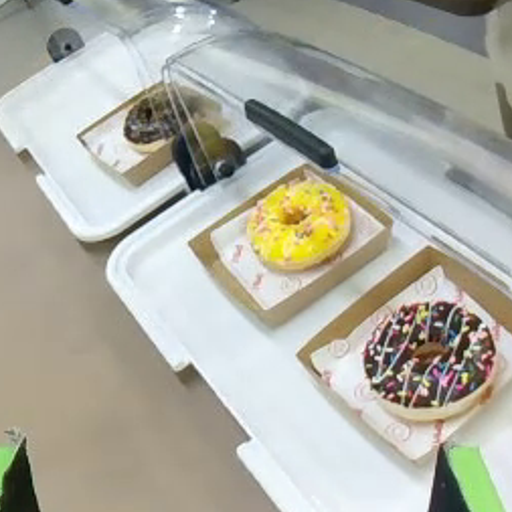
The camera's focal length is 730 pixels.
1. On a mirror-reversed display of this view, which side of the sprinkled donut near <430, 357> would the yellow donut near <300, 225> show up on, left or right?
[A] left
[B] right
B
2. Horizontally speaking, is the sprinkled donut near <430, 357> between the yellow donut near <300, 225> and the right edge of the image?
[A] yes
[B] no
A
3. Taking the top-left corner as the origin, which would have the maximum y pixel coordinate, the yellow donut near <300, 225> or the sprinkled donut near <430, 357>?
[A] the sprinkled donut
[B] the yellow donut
A
